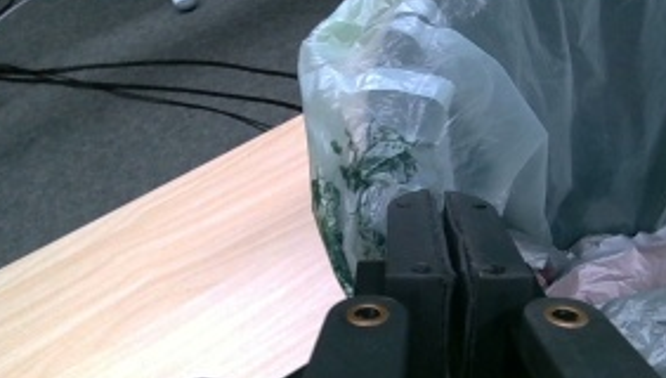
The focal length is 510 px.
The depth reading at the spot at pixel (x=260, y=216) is 0.45 m.
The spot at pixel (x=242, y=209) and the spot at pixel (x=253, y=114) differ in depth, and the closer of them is the spot at pixel (x=242, y=209).
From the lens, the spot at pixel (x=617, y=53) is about 0.22 m away.
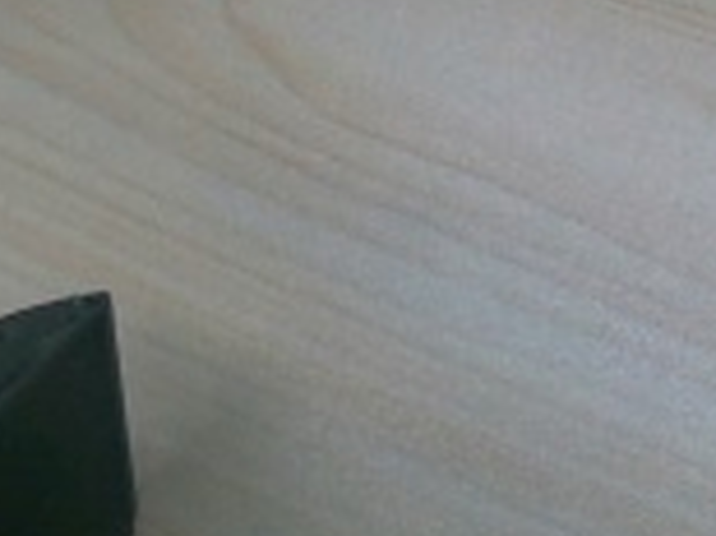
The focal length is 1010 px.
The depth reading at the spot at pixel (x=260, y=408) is 0.11 m.
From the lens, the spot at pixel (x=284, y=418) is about 0.10 m away.
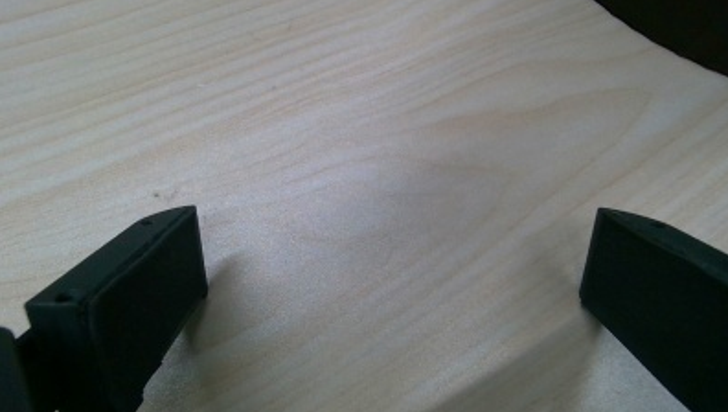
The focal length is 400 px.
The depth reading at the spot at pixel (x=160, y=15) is 0.14 m.
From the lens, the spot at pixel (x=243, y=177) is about 0.11 m away.
